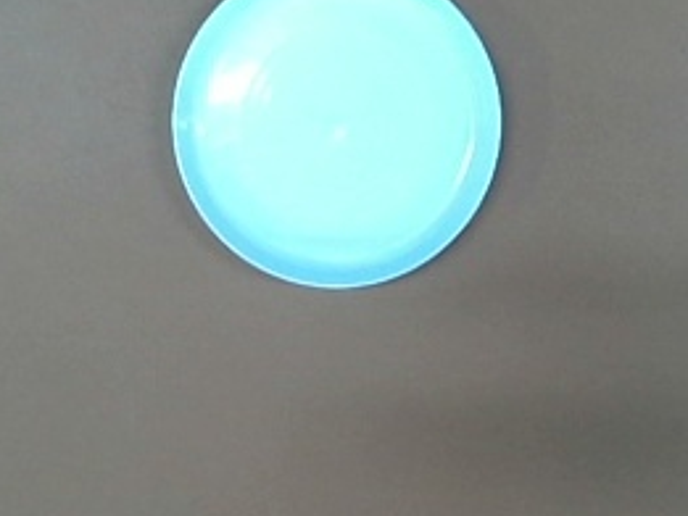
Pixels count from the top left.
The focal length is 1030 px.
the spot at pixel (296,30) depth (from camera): 584 millimeters
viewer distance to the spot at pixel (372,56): 585 millimeters
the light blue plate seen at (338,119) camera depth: 590 millimeters
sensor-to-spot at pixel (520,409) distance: 616 millimeters
